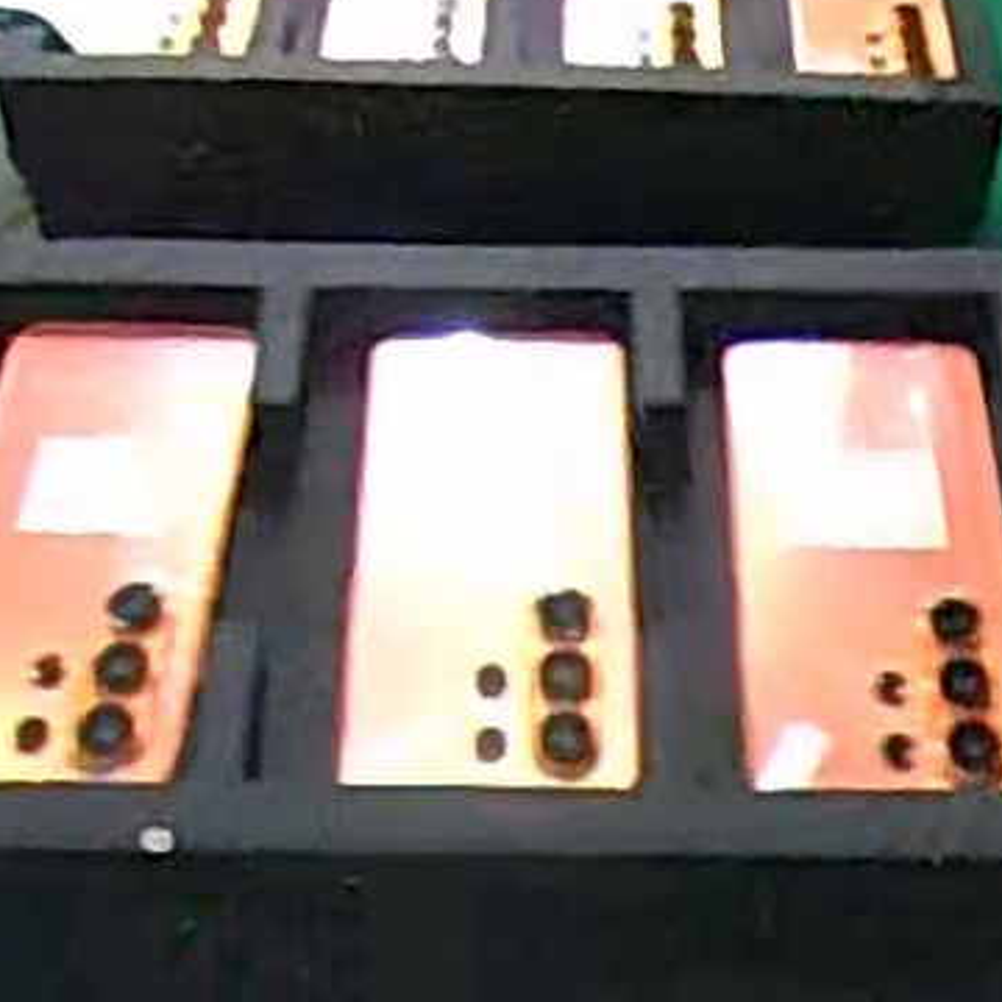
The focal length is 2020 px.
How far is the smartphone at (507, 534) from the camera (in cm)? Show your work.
Opposite edges: (499, 334), (487, 789)
True size parallel to the image plane ≈ 13.2 cm
Apparent size = sqrt((499 - 487)^2 + (789 - 334)^2) = 455 px
Distance from the camera = focal length * true size / apparent size = 2020 * 13.2 / 455 = 58.6 cm
